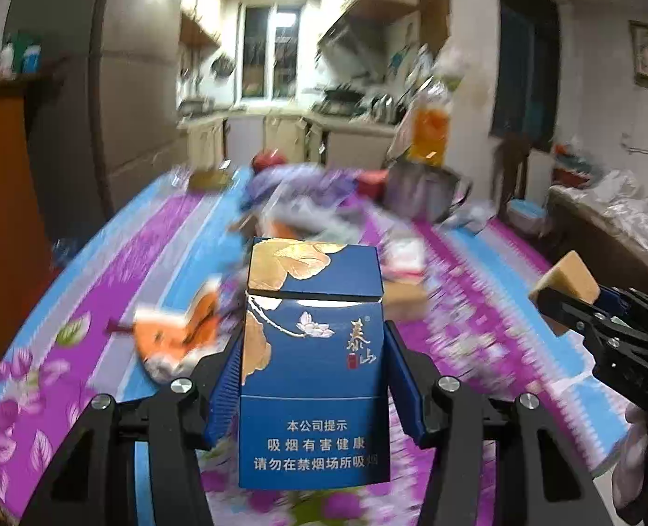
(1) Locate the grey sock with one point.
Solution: There isn't a grey sock in this view.
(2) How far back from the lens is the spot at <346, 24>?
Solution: The camera is 168 centimetres from the spot at <346, 24>.
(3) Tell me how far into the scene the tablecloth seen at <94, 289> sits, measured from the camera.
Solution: Looks like 26 centimetres.
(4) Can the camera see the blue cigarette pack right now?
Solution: yep
